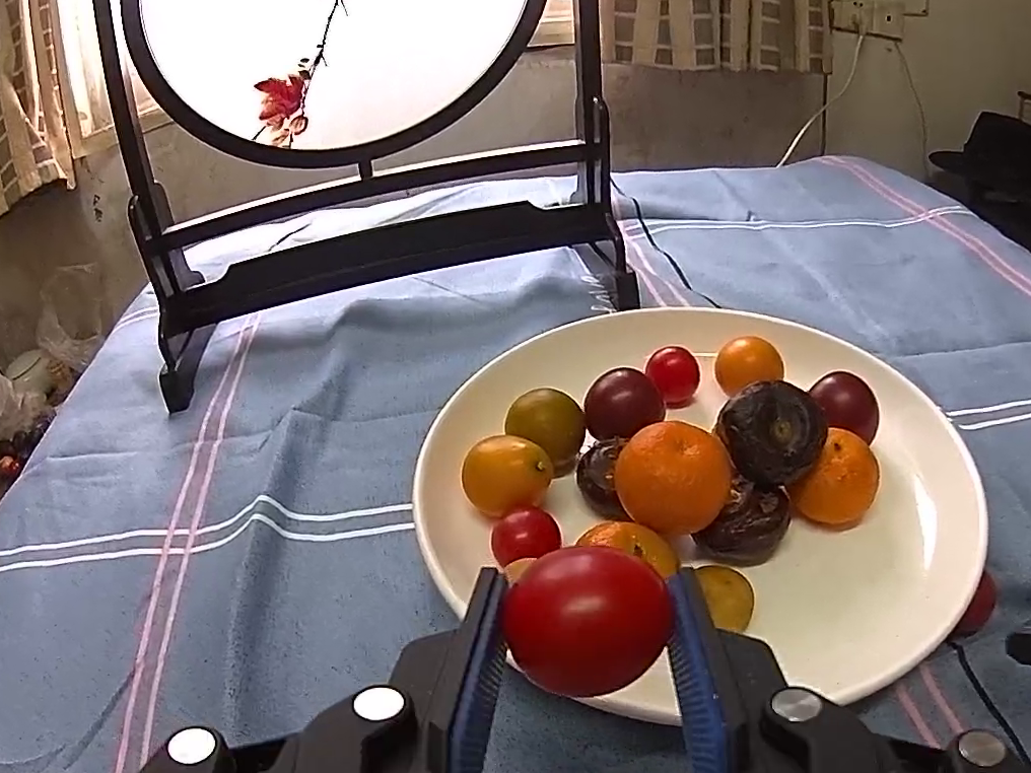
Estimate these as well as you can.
<question>Estimate how far from the lens the dark red tomato near (591, 611) is. [centimeters] Tell me briefly.</question>
<answer>Looks like 10.3 centimetres.</answer>
<question>Test: the dark red tomato near (591, 611) width greater than 1.7 centimetres?</question>
<answer>Yes.</answer>
<question>how far away is the white plate from the camera in this shot
[centimeters] Tell me briefly.</question>
<answer>The depth is 23.3 centimetres.</answer>
